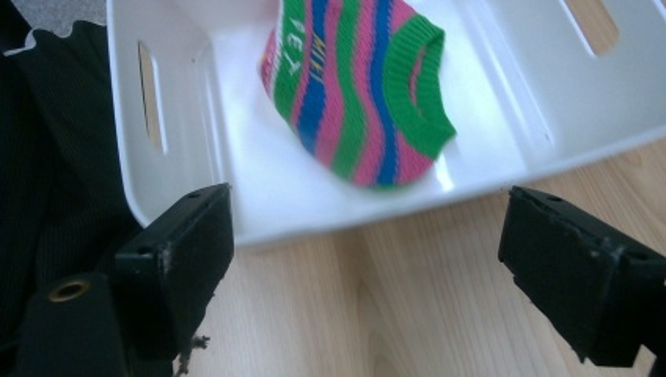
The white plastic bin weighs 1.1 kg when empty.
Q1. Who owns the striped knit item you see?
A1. I can't tell who owns it from the photo.

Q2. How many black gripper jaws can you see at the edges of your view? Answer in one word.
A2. Two

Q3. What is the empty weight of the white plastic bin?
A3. 1.1 kg

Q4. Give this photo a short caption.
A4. Striped knit garment in a white bin

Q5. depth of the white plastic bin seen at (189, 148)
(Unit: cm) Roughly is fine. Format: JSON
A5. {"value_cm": 24}

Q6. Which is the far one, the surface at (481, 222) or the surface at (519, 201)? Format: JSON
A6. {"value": "surface at (481, 222)"}

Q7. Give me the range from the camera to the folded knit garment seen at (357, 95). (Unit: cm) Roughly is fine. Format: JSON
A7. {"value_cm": 23}

